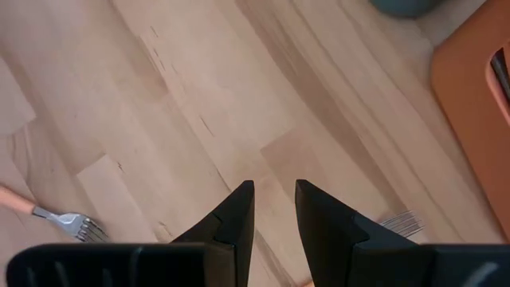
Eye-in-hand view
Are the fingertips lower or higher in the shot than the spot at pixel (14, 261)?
higher
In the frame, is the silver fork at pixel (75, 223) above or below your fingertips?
below
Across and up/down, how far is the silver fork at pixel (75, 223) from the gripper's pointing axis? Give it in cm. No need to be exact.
left by 20 and down by 12
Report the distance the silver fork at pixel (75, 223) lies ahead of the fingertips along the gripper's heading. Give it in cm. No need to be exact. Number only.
13
